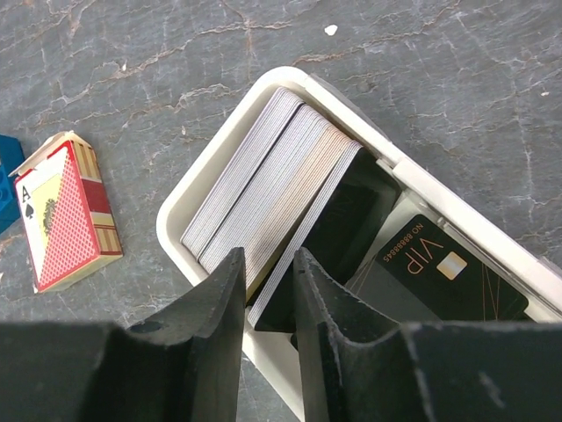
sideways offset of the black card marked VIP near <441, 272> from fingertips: right by 0.076 meters
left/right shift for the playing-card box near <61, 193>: left by 0.147 meters
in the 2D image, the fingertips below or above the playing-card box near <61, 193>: below
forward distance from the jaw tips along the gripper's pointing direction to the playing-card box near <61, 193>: 0.097 meters
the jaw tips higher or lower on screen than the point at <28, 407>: higher
